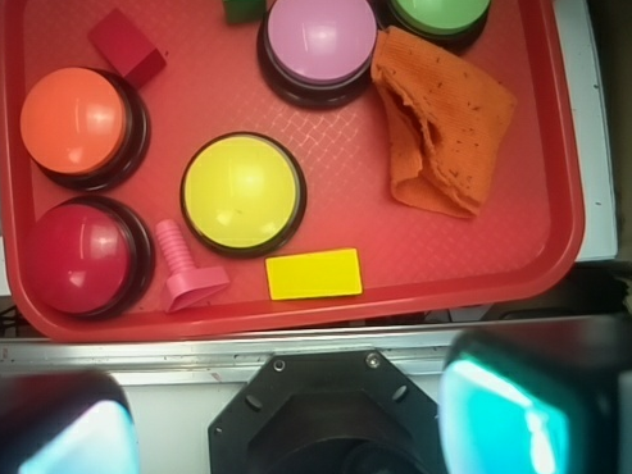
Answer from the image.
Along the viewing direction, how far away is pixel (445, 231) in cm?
31.4 cm

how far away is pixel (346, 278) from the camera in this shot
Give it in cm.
29.0 cm

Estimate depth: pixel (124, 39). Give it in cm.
29.0 cm

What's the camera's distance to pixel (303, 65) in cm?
27.8 cm

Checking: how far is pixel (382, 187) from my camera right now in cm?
31.4 cm

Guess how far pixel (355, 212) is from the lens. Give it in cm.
31.2 cm

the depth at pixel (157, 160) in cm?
30.6 cm

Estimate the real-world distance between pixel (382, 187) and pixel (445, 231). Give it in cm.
5.6 cm

